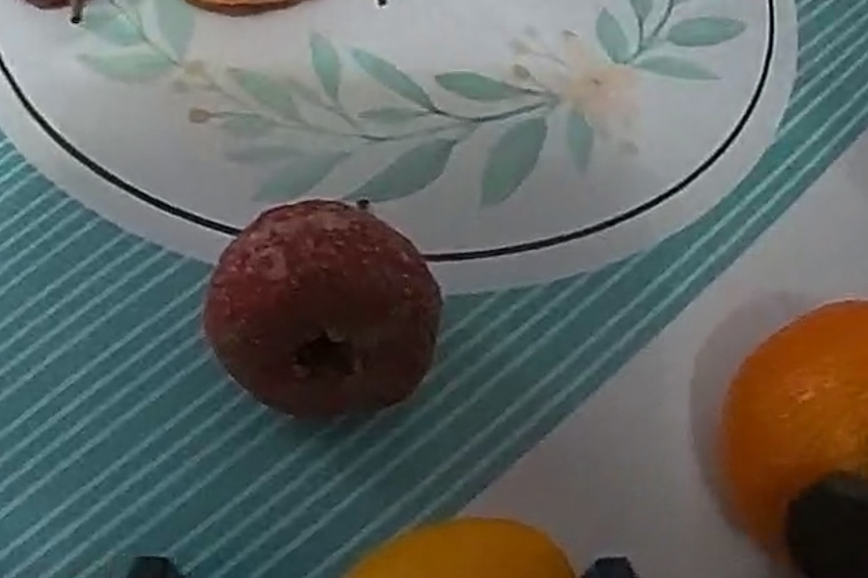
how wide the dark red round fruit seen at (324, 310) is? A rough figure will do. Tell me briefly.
About 3 cm.
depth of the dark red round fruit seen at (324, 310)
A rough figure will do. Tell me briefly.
11 cm or so.
